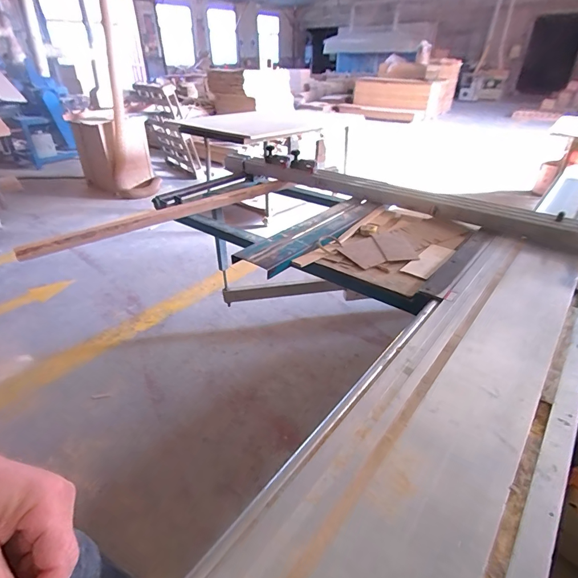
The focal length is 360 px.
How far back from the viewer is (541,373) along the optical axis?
2.223 feet

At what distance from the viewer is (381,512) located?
0.470m

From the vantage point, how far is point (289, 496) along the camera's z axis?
1.639 ft

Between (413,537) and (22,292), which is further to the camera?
(22,292)

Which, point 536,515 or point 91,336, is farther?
point 91,336

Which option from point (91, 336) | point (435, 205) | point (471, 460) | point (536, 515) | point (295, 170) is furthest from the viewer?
point (91, 336)

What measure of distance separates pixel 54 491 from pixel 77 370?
180.2 cm

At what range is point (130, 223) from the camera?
1.230 metres

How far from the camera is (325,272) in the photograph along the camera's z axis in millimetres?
1099

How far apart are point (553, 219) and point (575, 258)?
13.5 centimetres

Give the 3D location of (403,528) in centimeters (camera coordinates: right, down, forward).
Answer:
(14.3, 29.9, 45.6)

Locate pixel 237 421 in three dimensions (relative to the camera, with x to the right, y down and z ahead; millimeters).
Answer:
(-230, 592, 1629)

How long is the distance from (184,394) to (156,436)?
0.788 ft

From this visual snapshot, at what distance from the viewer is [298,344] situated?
2.023 meters

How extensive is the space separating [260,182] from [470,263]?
3.521ft

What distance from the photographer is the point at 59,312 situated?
2.151 meters

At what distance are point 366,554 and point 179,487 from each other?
1.142 m

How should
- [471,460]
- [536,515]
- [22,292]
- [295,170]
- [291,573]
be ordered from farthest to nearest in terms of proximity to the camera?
[22,292]
[295,170]
[471,460]
[536,515]
[291,573]

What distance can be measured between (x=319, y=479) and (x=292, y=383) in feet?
4.267

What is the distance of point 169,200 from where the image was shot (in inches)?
60.36

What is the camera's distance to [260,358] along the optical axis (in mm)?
1975

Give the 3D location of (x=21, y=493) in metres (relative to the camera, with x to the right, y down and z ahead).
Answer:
(-0.182, 0.139, 0.248)

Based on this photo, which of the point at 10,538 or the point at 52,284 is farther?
the point at 52,284
